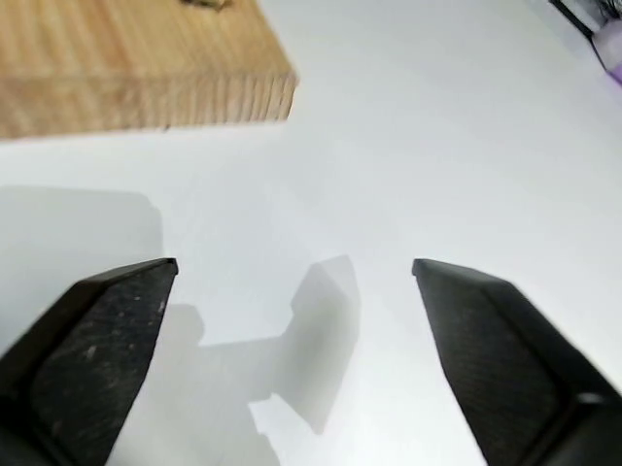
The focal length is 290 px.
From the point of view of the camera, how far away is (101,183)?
0.115 meters

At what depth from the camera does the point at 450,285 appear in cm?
7.9

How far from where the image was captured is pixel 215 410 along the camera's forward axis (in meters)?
0.100

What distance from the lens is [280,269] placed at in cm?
12.7

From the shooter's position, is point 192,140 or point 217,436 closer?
point 217,436

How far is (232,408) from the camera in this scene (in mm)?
102

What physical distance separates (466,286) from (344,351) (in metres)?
0.065

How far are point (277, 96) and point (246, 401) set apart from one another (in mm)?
138

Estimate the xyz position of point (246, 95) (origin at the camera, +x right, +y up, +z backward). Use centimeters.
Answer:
(-2.9, 7.3, -14.0)

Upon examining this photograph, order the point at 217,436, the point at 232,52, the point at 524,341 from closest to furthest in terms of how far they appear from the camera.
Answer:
the point at 524,341
the point at 217,436
the point at 232,52

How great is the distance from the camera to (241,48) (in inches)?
5.43

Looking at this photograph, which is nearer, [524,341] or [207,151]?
[524,341]

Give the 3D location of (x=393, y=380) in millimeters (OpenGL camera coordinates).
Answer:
(37, -55, -125)

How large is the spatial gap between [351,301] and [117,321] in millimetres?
90

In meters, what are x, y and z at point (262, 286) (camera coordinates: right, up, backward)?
(-0.018, -0.015, -0.122)

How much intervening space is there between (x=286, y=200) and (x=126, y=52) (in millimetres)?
85

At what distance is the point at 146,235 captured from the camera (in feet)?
0.373

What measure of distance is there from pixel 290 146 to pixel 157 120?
61mm

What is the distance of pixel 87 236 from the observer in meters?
0.107

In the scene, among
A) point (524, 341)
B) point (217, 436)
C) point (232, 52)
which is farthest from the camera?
point (232, 52)

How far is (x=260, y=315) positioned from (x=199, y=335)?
0.024m

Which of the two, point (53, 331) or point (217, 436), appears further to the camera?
point (217, 436)

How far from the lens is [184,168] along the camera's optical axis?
0.422 ft
